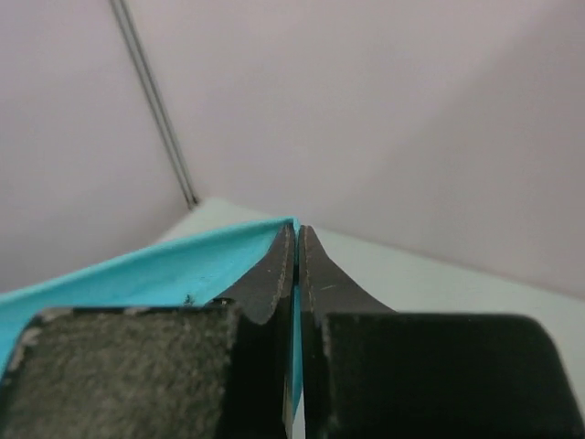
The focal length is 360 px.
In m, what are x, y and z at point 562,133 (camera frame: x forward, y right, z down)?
(0.515, 0.386, -0.122)

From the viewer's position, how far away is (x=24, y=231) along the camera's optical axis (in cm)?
74.7

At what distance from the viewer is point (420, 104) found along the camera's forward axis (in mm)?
593

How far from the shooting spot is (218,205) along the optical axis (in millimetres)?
1010

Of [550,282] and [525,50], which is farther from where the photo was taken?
[550,282]

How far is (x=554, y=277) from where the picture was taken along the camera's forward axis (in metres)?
0.64

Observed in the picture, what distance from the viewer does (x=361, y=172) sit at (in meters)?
0.72

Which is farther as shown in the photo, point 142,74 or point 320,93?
point 142,74

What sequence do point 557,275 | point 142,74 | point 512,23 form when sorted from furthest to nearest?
point 142,74 > point 557,275 > point 512,23

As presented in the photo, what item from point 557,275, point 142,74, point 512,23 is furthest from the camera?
point 142,74

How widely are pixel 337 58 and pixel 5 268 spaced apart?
2.570 feet

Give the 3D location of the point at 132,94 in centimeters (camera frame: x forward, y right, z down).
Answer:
(89.6, -41.6, -31.2)

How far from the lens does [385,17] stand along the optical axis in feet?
1.80

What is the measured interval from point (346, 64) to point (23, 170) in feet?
2.23

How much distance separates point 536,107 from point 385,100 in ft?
0.73

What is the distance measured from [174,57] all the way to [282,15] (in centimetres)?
30.4

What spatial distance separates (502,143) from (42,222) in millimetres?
918

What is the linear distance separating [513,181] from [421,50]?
259mm

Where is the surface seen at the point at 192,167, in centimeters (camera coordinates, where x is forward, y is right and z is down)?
(97.1, -28.4, -13.8)

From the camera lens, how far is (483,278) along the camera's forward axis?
2.330 ft

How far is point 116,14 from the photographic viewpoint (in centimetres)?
81.2

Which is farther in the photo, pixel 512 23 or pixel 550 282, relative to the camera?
pixel 550 282

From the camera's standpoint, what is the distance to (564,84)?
19.12 inches
